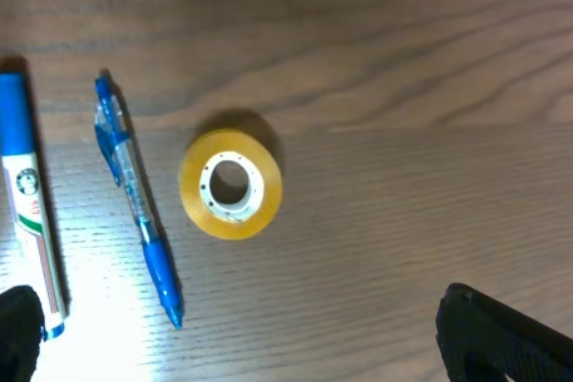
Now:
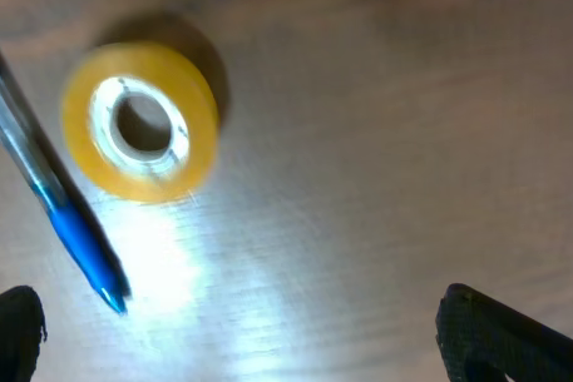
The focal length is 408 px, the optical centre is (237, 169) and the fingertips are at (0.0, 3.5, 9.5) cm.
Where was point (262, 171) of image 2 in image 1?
[300, 223]
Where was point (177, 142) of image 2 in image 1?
[251, 198]
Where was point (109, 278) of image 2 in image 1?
[177, 299]
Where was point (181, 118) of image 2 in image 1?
[261, 183]
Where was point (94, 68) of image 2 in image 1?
[208, 143]
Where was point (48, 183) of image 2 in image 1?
[148, 221]
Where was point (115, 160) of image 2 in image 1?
[210, 207]
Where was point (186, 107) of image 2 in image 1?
[265, 175]
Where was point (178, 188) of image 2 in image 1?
[247, 231]
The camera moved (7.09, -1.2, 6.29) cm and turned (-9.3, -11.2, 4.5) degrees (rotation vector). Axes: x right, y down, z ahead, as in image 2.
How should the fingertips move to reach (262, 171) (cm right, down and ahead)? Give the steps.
Same point in image 1: (300, 223)
Lens distortion: small
Corrected for the turn = (300, 223) rotated by (9.3, 11.2, -4.5) degrees = (386, 149)
Shift in x = 386 - 262 = 124 px
Pixels from centre = 386 - 237 = 149 px
Depth = (focal length × move right - pixels from centre × move ahead) / shift = (408 × 7.09 - 149 × 6.29) / 124 = (2892.72 - 937.21) / 124 = 1955.51 / 124 = 15.8 cm
Right of the camera = (x - centre x) × depth / focal length = (262 - 237) × 15.8 / 408 = 1.0 cm
Down from the camera = (y - centre y) × depth / focal length = (171 - 169) × 15.8 / 408 = 0.1 cm
From the fingertips = (right, down, depth) - fingertips = (1.0, 0.1, 15.8) - (0.0, 3.5, 9.5) = (1.0, -3.4, 6.3) cm
Would closing now pinch that exact spot? no
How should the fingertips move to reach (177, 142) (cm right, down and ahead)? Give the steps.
Same point in image 1: (251, 198)
Lens distortion: small
Corrected for the turn = (251, 198) rotated by (9.3, 11.2, -4.5) degrees = (332, 127)
Shift in x = 332 - 177 = 155 px
Pixels from centre = 332 - 237 = 95 px
Depth = (focal length × move right - pixels from centre × move ahead) / shift = (408 × 7.09 - 95 × 6.29) / 155 = (2892.72 - 597.55) / 155 = 2295.17 / 155 = 14.8 cm
Right of the camera = (x - centre x) × depth / focal length = (177 - 237) × 14.8 / 408 = -2.2 cm
Down from the camera = (y - centre y) × depth / focal length = (142 - 169) × 14.8 / 408 = -1.0 cm
From the fingertips = (right, down, depth) - fingertips = (-2.2, -1.0, 14.8) - (0.0, 3.5, 9.5) = (-2.2, -4.5, 5.3) cm
Would closing now pinch that exact spot? no
